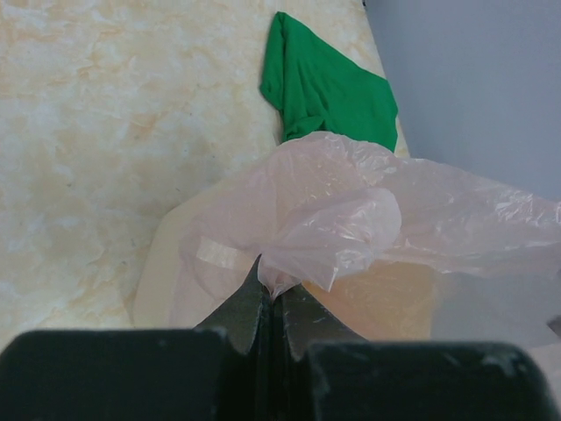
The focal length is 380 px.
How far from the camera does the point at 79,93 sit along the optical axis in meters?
0.447

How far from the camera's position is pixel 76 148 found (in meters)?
0.437

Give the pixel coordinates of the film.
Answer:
(282, 276)

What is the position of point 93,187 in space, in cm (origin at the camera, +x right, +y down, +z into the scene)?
(-22.2, -2.7, 44.2)

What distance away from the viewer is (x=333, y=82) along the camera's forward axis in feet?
2.252

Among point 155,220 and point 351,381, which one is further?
point 155,220

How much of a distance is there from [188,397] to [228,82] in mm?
585

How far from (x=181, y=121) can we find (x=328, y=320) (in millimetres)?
480

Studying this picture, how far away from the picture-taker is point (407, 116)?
87.7 cm

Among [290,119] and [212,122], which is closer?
[212,122]

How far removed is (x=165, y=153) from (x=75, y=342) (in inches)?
19.36

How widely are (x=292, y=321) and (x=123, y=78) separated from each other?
485 mm

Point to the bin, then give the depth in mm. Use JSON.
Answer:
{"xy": [153, 264], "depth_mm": 438}

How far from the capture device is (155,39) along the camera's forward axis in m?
0.513

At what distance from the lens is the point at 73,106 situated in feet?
1.445

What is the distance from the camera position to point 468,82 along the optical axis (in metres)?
0.756

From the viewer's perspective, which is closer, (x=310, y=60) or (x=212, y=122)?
(x=212, y=122)

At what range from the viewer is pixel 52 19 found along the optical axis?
44.0 centimetres

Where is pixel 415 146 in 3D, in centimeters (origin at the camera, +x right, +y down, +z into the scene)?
(30.1, -14.2, 85.2)
